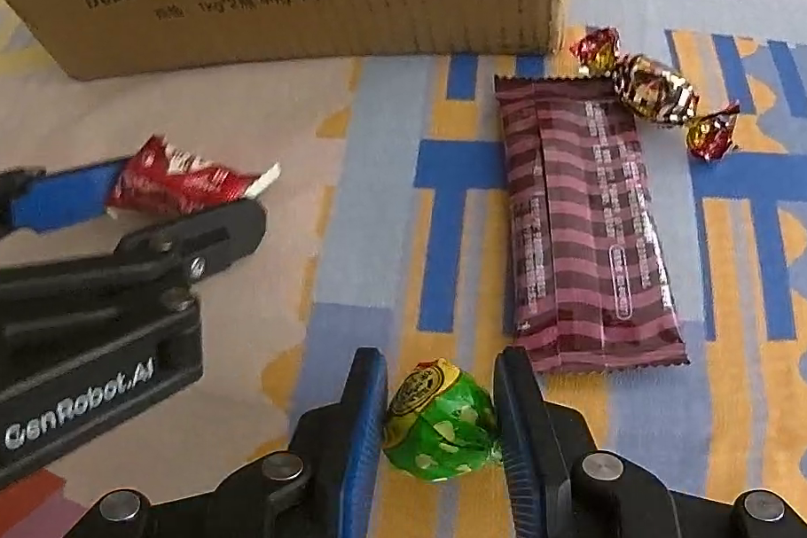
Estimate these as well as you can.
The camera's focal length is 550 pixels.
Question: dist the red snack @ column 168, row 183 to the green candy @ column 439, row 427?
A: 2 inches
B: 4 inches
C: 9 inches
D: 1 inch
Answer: B: 4 inches

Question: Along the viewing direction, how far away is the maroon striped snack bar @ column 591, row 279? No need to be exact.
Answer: 5 inches

